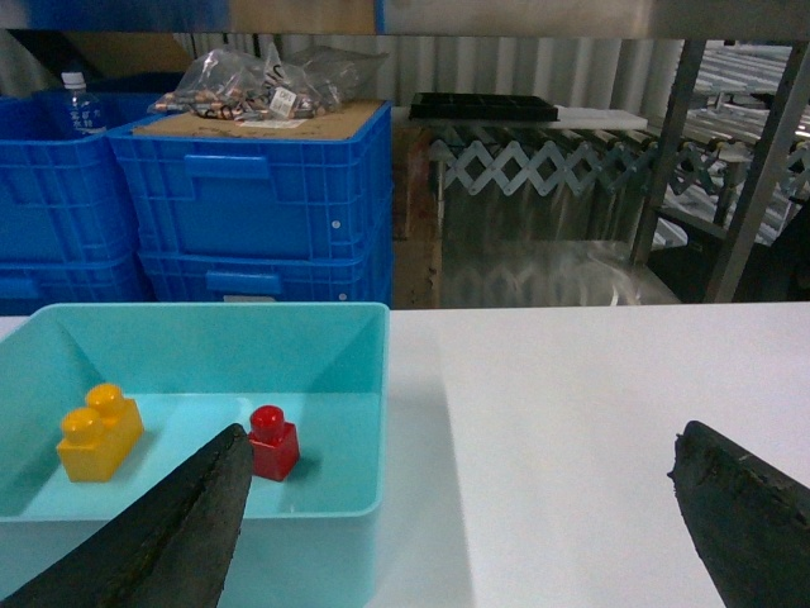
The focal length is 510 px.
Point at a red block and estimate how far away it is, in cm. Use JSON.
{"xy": [271, 442], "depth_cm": 39.2}
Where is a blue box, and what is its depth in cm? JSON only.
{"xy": [366, 380], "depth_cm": 49.8}
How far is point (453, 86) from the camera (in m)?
1.98
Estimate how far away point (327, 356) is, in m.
0.48
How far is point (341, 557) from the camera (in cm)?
28.5
